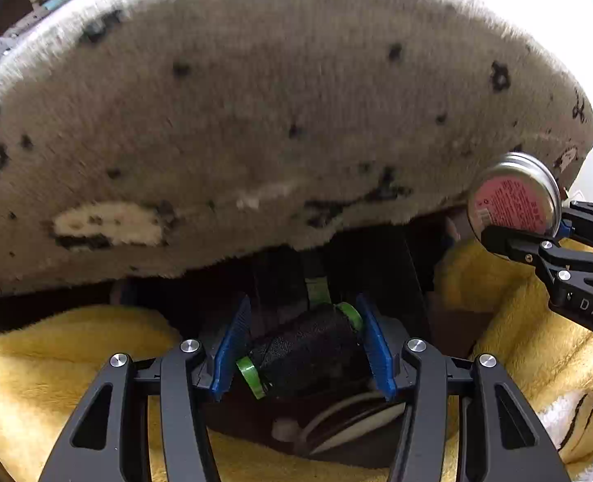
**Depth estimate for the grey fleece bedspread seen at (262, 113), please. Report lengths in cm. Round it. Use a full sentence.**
From where the picture was taken, the grey fleece bedspread seen at (262, 113) is about 11 cm away.

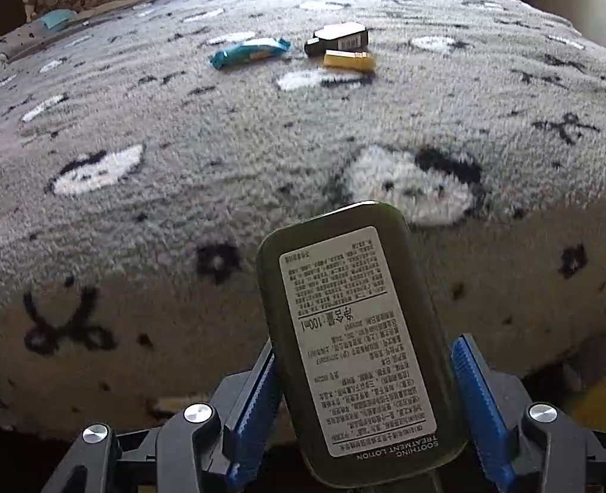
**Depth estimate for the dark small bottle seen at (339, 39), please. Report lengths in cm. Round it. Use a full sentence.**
From where the picture was taken, the dark small bottle seen at (339, 39) is about 39 cm away.

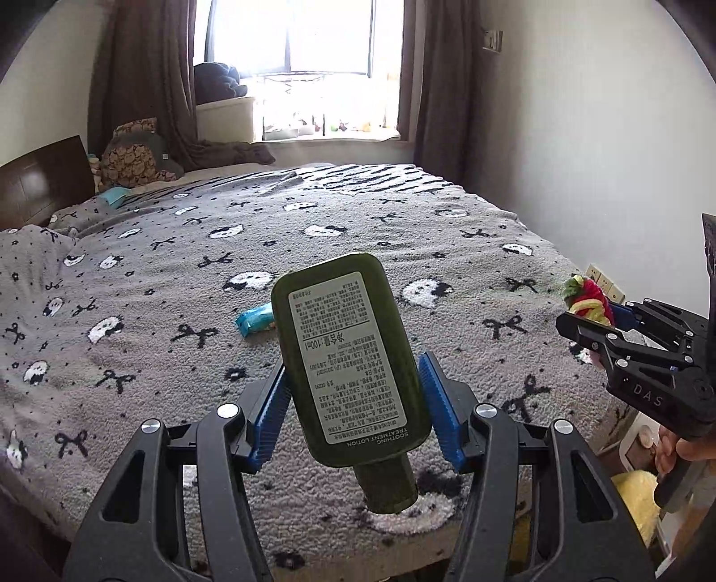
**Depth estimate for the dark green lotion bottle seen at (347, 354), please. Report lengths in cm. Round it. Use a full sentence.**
From where the picture was taken, the dark green lotion bottle seen at (347, 354) is about 9 cm away.

